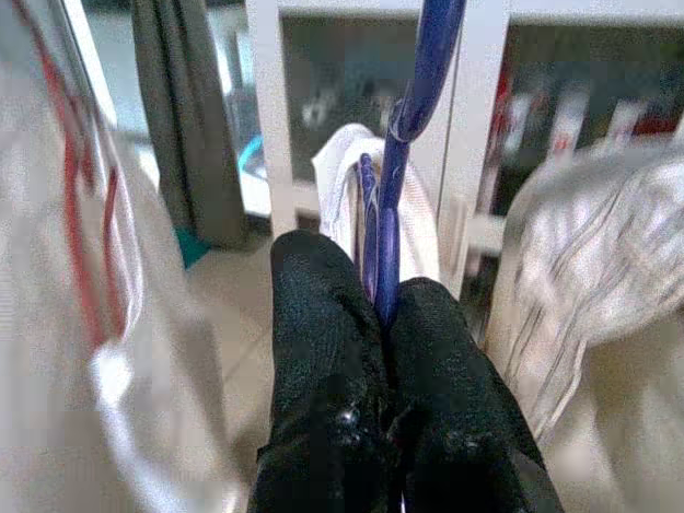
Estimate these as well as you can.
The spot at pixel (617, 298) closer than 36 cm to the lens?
yes

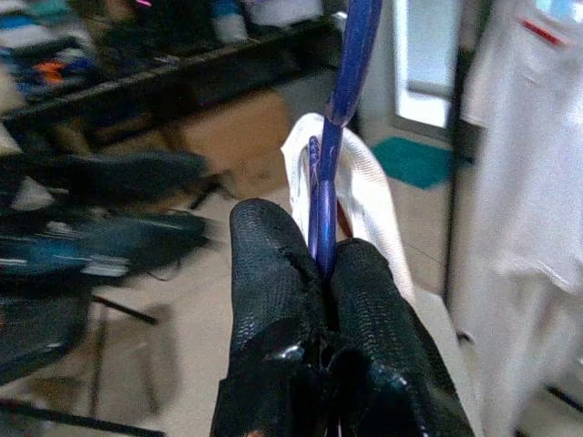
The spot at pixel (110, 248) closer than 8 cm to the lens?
no

